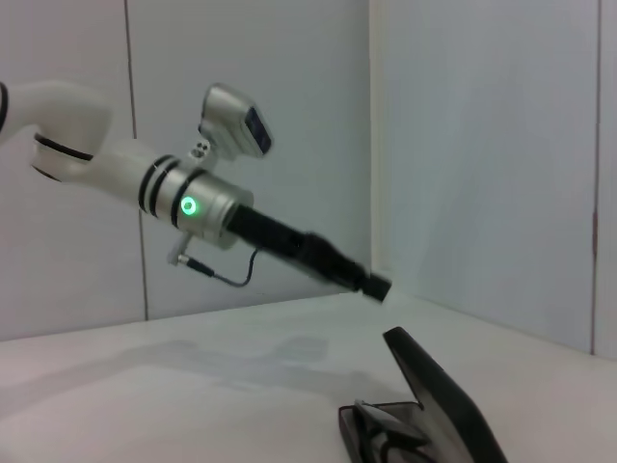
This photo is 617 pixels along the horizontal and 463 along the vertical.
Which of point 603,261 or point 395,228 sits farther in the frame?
point 395,228

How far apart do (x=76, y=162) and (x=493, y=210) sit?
51.6cm

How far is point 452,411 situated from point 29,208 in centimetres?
60.2

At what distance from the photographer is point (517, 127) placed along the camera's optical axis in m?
0.721

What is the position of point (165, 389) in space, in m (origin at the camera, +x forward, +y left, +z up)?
(0.587, 0.150, -0.156)

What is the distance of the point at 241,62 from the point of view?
33.55 inches

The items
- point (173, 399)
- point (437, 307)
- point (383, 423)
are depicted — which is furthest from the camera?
point (437, 307)

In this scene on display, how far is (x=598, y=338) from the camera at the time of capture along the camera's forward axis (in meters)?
0.656

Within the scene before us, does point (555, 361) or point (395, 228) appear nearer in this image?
point (555, 361)

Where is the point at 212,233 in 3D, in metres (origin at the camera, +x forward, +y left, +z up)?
(0.487, 0.086, -0.001)

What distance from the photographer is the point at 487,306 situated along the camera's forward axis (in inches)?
31.45

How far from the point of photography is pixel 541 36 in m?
0.678

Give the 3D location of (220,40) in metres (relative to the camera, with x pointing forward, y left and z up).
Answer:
(0.832, 0.134, 0.273)

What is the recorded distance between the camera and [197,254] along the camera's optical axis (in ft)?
2.829

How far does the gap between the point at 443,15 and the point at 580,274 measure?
0.398 m

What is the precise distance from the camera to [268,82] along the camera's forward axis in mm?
878

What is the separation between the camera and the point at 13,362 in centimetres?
66.2

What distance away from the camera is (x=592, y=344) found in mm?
666

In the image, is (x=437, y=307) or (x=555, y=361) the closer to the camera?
(x=555, y=361)

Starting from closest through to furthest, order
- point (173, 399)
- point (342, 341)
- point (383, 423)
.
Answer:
point (383, 423) → point (173, 399) → point (342, 341)

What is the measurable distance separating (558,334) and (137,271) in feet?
1.824

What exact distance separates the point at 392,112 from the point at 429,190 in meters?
0.151

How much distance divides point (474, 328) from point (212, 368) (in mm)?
349
